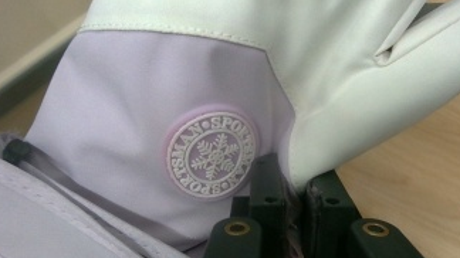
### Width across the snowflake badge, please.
roughly 0.026 m

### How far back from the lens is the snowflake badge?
roughly 0.087 m

